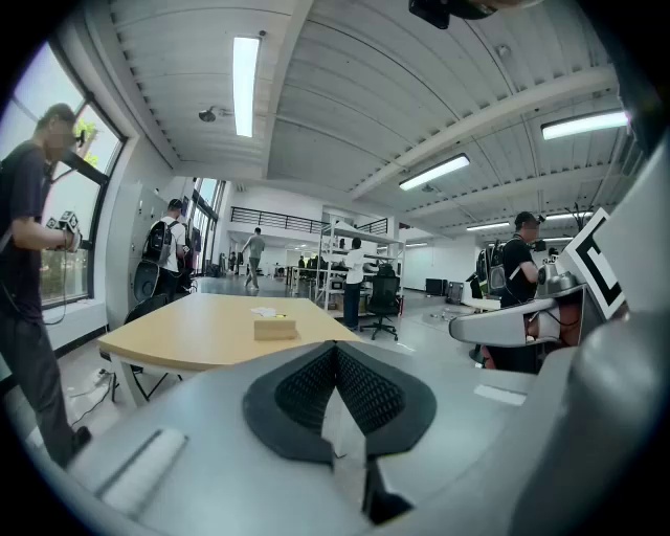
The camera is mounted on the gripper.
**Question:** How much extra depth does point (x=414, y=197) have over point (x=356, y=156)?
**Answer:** about 1.05 meters

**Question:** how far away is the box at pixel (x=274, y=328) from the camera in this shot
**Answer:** about 0.56 meters

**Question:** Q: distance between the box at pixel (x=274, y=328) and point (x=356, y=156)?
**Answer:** about 2.51 meters

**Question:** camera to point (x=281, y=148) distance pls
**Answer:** about 1.93 meters

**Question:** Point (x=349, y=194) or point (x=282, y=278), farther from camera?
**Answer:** point (x=282, y=278)

